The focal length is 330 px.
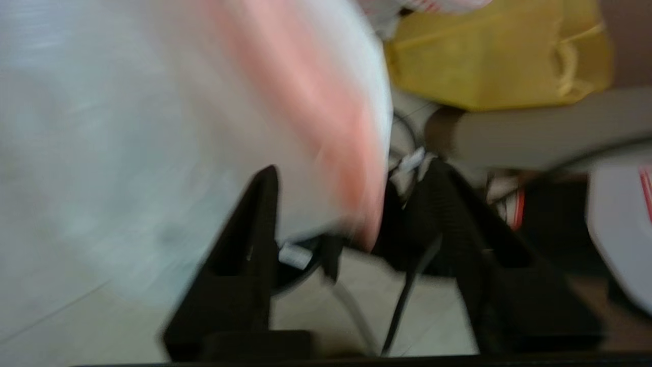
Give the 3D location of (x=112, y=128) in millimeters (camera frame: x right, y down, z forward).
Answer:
(-307, -87, 475)

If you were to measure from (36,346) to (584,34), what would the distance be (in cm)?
100.0

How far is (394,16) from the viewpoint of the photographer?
676 mm

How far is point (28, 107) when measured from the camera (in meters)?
0.436

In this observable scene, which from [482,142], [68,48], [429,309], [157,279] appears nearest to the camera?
[68,48]

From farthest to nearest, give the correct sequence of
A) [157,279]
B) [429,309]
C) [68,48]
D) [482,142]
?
[429,309] → [482,142] → [157,279] → [68,48]

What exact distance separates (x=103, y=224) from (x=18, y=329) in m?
0.178

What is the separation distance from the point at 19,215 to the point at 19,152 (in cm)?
8.6

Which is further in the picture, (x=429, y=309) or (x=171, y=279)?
(x=429, y=309)

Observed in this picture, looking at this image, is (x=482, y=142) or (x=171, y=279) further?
(x=482, y=142)

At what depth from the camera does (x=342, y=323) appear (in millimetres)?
789

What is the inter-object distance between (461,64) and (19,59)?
27.95 inches

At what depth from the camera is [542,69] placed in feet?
1.770

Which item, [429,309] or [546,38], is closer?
[546,38]

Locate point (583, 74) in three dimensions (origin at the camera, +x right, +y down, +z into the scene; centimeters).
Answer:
(47.9, -21.3, 60.4)

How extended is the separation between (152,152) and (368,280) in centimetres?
56.6

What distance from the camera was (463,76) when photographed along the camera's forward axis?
0.678 metres

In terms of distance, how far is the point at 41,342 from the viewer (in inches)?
19.16

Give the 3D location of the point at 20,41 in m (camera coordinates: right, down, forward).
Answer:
(-0.384, -0.187, 0.418)

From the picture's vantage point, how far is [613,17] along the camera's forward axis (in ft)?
2.051

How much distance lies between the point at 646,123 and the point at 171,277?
2.606 ft

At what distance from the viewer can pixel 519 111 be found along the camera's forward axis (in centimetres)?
65.3

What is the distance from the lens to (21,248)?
45.9 centimetres
